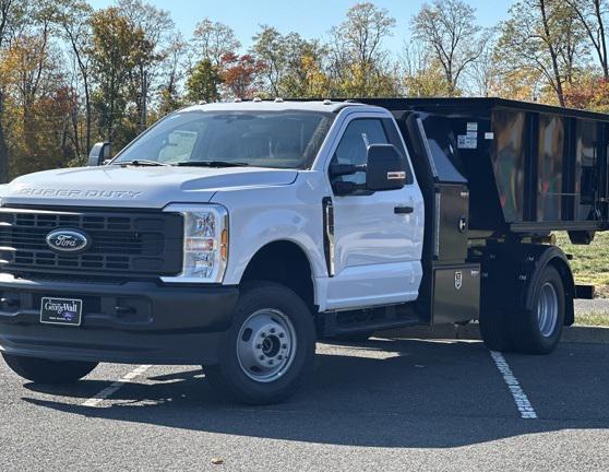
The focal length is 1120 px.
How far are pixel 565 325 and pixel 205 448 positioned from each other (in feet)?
20.2

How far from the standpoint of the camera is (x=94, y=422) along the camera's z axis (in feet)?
23.8

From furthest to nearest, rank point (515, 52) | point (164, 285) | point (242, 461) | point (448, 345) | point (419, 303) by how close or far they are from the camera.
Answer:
point (515, 52) > point (448, 345) > point (419, 303) > point (164, 285) > point (242, 461)

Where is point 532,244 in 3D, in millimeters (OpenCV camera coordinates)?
(2286, 82, 11284)

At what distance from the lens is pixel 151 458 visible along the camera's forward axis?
6.26 m

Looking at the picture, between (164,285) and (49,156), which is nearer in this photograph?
(164,285)

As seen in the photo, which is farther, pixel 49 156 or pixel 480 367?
pixel 49 156

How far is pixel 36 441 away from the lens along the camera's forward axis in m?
6.60

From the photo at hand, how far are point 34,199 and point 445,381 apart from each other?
3666 mm

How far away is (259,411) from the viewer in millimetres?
7745

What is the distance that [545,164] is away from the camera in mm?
11761

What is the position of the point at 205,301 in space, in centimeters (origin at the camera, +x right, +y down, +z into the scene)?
(-66, 43, 744)

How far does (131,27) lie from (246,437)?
64.2 m

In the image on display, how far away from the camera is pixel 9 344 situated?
26.1 ft

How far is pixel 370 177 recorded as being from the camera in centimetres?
861

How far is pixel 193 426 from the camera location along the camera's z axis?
7.18 m

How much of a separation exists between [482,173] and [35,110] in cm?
6363

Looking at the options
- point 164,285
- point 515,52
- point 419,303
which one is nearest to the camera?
point 164,285

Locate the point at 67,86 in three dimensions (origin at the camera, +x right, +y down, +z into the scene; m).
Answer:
(-15.56, -9.76, 73.37)

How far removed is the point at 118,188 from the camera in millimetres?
7666

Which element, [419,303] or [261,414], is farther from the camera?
[419,303]

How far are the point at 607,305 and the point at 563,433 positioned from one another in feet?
25.4

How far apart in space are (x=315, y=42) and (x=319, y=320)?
68.4 m
